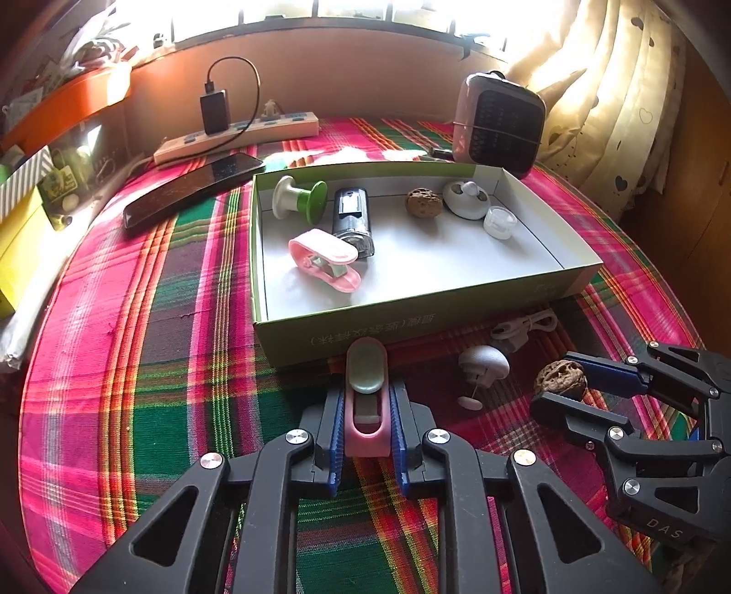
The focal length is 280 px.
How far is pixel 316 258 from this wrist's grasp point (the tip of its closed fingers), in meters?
0.077

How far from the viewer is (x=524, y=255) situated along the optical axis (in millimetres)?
202

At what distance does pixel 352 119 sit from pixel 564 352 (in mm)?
492

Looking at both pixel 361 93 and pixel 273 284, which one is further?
pixel 361 93

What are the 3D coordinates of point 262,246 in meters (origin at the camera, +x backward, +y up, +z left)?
(-0.181, 0.044, 0.070)

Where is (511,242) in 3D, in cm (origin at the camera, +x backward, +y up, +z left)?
(-21.2, 5.8, -12.4)

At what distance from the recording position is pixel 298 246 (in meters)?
0.161

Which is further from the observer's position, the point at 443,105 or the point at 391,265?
the point at 443,105

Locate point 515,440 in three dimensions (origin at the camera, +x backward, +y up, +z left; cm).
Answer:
(-11.4, -6.4, -7.4)

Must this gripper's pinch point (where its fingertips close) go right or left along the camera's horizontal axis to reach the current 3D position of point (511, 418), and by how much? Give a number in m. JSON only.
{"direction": "right", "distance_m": 0.074}

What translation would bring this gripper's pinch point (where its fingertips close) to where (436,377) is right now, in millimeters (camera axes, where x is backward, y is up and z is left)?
(-4, 1, -35)

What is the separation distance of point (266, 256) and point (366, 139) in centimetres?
28.5

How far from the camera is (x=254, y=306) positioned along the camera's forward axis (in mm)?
106

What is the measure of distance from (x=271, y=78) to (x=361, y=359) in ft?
1.771

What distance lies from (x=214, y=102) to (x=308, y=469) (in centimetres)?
43.9

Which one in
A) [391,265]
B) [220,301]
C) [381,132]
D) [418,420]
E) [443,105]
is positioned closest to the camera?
[418,420]

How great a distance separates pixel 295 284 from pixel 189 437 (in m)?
0.103

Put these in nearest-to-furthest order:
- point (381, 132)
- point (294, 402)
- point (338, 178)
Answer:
point (294, 402), point (338, 178), point (381, 132)

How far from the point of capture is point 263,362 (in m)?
0.132

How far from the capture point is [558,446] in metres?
0.111

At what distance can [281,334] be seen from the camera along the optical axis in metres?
0.108

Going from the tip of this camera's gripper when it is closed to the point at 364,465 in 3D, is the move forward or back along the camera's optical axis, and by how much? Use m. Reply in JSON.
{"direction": "back", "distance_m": 0.024}

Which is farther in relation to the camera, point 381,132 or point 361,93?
point 361,93

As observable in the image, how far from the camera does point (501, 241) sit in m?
0.210

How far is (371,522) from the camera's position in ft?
0.298

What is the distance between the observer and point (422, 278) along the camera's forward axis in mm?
174

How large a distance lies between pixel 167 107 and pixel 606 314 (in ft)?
2.363
